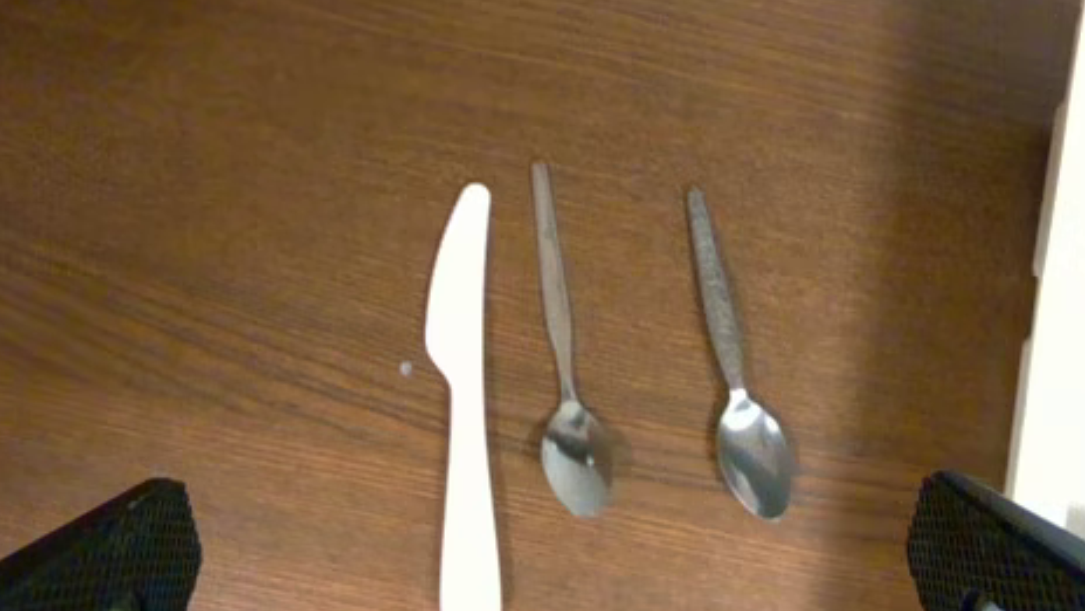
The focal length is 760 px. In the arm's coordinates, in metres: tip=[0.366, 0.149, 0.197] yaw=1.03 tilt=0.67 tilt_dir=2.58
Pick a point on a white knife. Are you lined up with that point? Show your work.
White knife: at (468, 422)
Spot straight below the gripper: (545, 450)
Gap right in the picture ≈ -0.030 m
Gap up in the picture ≈ 0.011 m
Picture right, in the arm's axes = (cos(yaw), sin(yaw)) = (cos(1.03), sin(1.03)) = (0.515, 0.857)
Picture up, in the arm's axes = (-sin(yaw), cos(yaw)) = (-0.857, 0.515)
Move = gap right · picture right + gap up · picture up = -0.030 · (0.515, 0.857) + 0.011 · (-0.857, 0.515) = (-0.025, -0.020) m
New position = tip + move = (0.366, 0.149) + (-0.025, -0.020) = (0.341, 0.129) m
Distance to move = √((-0.025)² + (-0.020)²) = 0.032 m
Lined up (within 0.02 m)? 0.032 ≥ 0.02, so no
